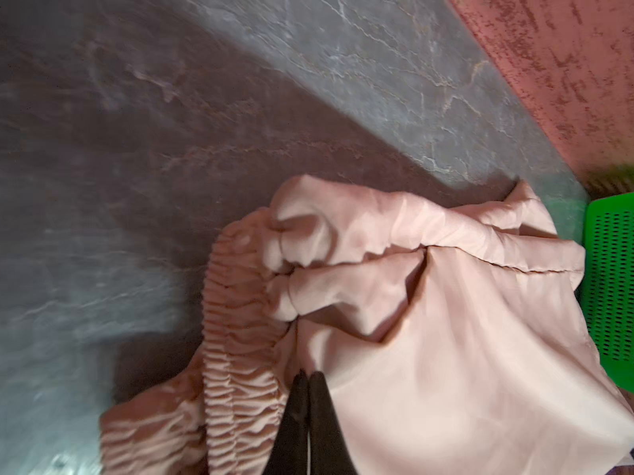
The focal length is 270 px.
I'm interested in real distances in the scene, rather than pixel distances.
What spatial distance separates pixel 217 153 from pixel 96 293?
8.4 cm

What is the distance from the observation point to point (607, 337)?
19.03 inches

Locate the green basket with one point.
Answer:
[627,287]

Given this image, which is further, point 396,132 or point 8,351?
point 396,132

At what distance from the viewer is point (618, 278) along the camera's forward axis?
48.3cm

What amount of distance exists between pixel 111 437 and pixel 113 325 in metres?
0.043

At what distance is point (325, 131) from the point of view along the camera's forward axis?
0.185 metres

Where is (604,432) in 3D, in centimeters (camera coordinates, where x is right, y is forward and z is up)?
(30.3, 29.2, -19.2)

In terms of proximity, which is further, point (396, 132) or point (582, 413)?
point (582, 413)

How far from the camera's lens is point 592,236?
528 millimetres

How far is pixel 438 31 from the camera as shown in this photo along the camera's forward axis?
25.9cm

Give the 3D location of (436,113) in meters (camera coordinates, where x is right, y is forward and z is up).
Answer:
(0.115, 0.259, 0.111)

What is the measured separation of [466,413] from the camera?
0.184 metres

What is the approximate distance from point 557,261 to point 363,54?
0.276 m

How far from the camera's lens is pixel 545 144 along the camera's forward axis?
0.418 m

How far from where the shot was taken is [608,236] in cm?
50.8

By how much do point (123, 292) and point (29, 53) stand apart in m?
0.098

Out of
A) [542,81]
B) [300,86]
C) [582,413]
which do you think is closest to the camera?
[300,86]
